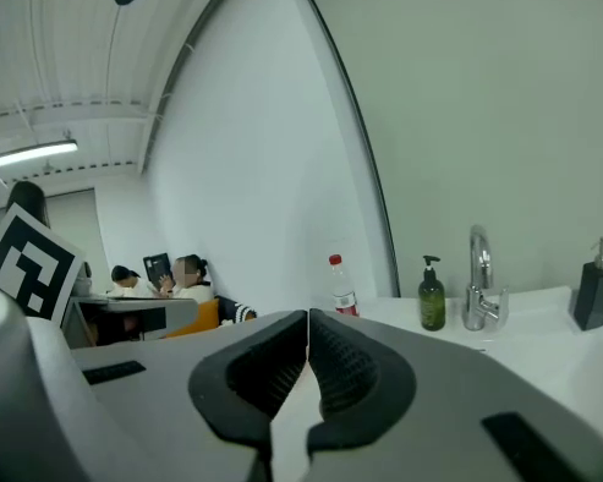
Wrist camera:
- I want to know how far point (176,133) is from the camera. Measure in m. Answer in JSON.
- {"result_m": 1.463}
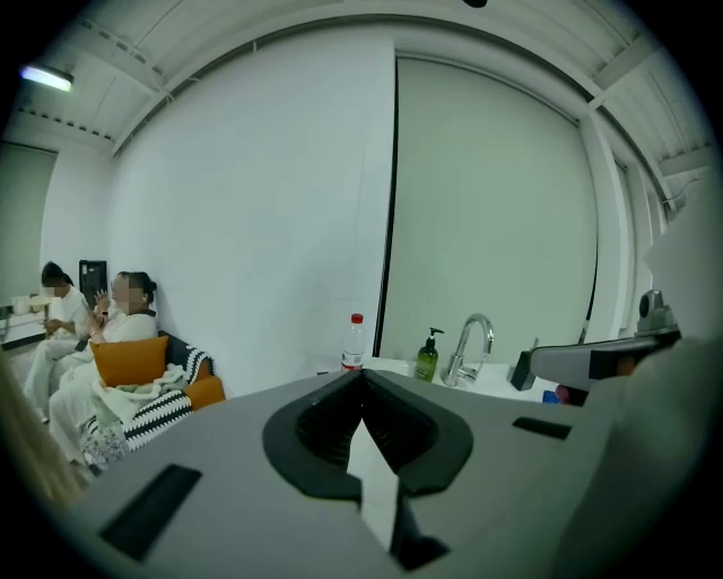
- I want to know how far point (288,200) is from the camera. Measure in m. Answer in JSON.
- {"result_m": 0.570}
